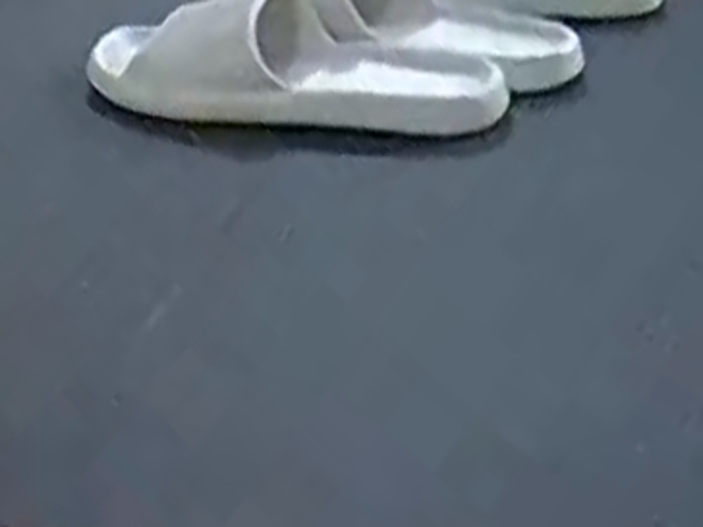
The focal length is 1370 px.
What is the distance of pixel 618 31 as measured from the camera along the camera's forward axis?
3.110 ft

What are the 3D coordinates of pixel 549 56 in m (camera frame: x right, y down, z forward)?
(0.123, -0.129, 0.855)

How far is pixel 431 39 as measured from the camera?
3.025ft

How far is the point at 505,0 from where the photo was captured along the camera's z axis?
970 mm

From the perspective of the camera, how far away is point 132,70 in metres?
0.850

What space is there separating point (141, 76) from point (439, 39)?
0.205 m

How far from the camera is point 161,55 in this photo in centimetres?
85.1

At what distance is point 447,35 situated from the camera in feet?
3.028

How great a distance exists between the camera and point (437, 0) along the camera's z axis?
0.949 metres

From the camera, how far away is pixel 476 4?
0.963 m

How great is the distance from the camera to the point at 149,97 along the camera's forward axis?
83.7cm

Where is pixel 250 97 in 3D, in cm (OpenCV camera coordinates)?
(-6.0, -9.9, 81.4)

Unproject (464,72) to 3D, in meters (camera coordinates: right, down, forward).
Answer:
(0.070, -0.118, 0.850)
